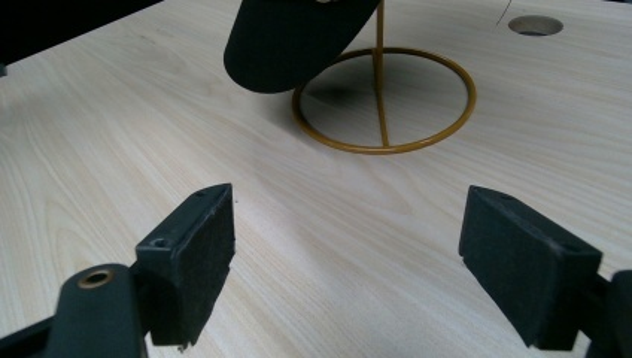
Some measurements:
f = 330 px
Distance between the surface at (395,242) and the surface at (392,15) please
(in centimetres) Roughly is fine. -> 32 cm
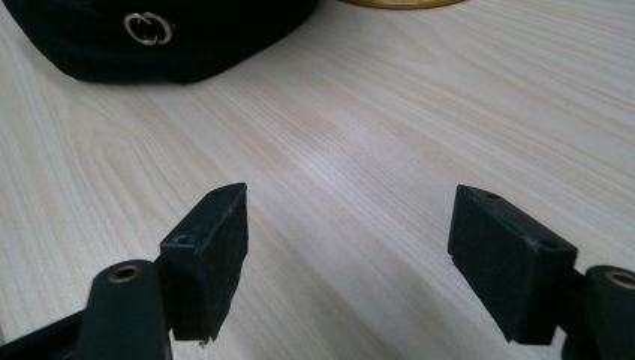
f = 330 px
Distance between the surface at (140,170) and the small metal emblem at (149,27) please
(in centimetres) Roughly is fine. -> 8 cm
